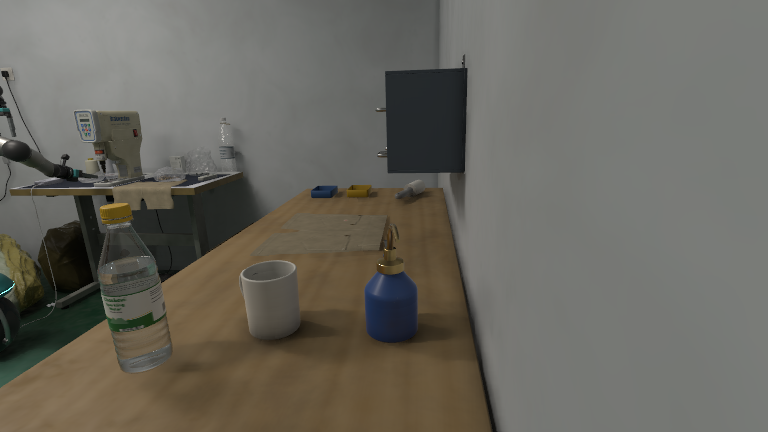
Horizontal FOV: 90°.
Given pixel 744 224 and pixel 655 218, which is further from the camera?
pixel 655 218

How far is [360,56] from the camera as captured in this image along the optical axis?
240.5 centimetres

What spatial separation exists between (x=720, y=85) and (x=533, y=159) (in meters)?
0.170

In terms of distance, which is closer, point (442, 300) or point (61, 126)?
point (442, 300)

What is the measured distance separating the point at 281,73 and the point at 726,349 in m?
2.674

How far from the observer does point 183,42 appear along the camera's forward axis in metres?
2.498

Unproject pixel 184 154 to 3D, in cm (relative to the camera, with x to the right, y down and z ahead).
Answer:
(-138.8, -42.8, 269.6)

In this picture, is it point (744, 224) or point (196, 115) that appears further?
point (196, 115)

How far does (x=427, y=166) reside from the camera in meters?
0.752

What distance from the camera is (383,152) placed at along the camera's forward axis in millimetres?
857

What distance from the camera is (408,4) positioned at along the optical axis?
7.548ft

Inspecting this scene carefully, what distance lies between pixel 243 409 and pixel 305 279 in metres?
0.348

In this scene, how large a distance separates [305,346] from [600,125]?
488mm

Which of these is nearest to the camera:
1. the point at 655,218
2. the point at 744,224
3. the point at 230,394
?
the point at 744,224

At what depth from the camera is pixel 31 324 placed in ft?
7.262

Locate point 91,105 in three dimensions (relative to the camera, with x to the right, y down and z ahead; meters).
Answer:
(-2.020, -0.763, 2.675)

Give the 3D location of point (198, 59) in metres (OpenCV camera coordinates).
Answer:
(-1.205, -1.016, 2.516)

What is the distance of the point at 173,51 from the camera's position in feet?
8.267

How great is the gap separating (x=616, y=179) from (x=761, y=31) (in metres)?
0.070

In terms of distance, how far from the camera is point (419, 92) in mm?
718

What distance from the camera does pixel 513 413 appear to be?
0.326 m

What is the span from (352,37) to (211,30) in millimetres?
909

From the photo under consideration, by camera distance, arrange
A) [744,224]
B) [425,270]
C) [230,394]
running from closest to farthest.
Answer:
[744,224]
[230,394]
[425,270]
